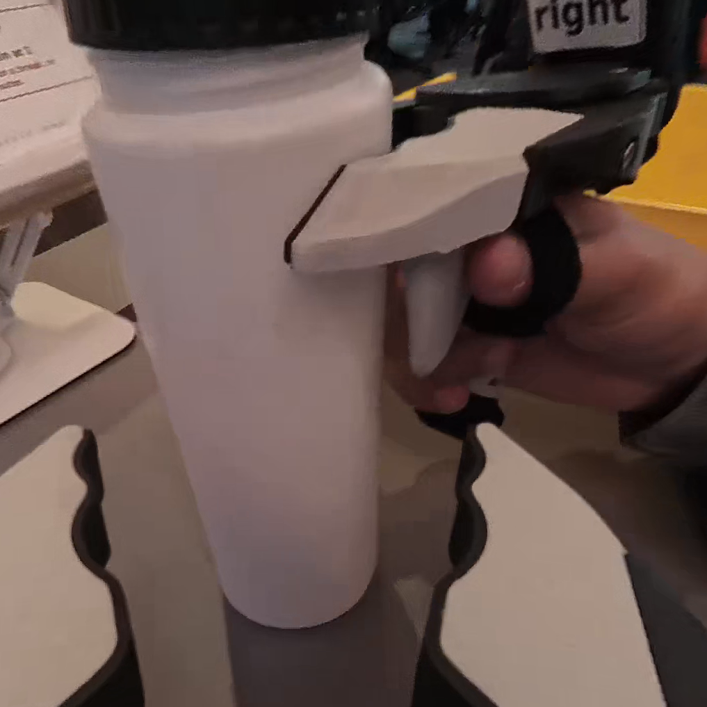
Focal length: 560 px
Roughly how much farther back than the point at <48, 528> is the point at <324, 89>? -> 4.1 centimeters.
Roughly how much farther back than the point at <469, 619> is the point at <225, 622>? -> 14.1 centimeters.
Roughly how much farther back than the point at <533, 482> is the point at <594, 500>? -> 16.9 centimeters.
